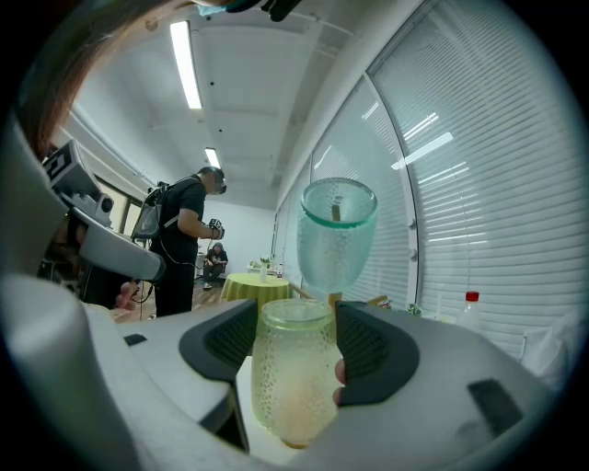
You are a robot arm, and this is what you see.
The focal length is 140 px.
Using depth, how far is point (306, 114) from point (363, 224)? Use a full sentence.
The real-world distance between point (306, 114) and point (363, 224) is approximately 285.3 cm.
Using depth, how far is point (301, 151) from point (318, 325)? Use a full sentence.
The real-world distance between point (301, 151) and point (318, 325) is approximately 253.4 cm.
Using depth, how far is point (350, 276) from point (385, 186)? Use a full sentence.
The real-world distance between point (350, 276) and point (385, 186) is approximately 61.2 cm.
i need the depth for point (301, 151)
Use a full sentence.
In camera coordinates, point (301, 151) has a depth of 217.4 cm.
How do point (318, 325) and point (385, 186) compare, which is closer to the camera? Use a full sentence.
For point (318, 325) versus point (385, 186), closer to the camera is point (318, 325).
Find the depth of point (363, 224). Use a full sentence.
In camera coordinates, point (363, 224) has a depth of 8.0 cm.
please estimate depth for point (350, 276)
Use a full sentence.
Seen from the camera, point (350, 276) lies at a depth of 11.8 cm.
